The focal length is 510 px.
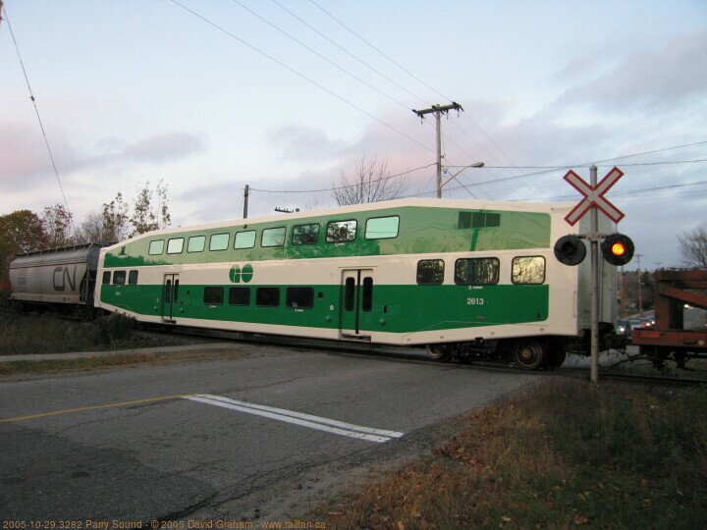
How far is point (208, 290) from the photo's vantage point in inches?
789

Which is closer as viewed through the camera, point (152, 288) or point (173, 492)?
point (173, 492)

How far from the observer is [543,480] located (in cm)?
450

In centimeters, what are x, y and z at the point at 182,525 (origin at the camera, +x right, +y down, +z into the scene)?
(-133, 203, 397)

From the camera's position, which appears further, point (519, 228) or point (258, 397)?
point (519, 228)

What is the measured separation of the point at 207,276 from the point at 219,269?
29.6 inches

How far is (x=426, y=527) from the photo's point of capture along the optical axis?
3.71 meters

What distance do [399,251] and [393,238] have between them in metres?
0.44

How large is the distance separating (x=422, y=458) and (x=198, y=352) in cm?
1146

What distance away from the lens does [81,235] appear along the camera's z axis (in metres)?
61.7

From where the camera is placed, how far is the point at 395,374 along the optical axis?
11742mm

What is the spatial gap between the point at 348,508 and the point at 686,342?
32.3 feet

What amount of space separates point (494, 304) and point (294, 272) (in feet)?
23.1

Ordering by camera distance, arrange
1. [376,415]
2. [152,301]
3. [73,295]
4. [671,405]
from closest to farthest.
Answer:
1. [671,405]
2. [376,415]
3. [152,301]
4. [73,295]

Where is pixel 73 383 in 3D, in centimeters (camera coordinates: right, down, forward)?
(-533, 225, 970)

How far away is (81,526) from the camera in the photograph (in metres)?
3.83

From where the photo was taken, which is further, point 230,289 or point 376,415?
point 230,289

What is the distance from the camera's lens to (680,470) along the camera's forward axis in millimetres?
4527

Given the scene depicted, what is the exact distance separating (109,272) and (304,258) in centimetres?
1367

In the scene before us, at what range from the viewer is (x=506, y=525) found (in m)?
3.67

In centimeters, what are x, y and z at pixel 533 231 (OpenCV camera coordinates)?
(438, -82, 1241)

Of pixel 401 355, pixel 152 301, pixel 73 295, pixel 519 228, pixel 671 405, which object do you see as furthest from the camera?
pixel 73 295

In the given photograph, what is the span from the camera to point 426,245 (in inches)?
551
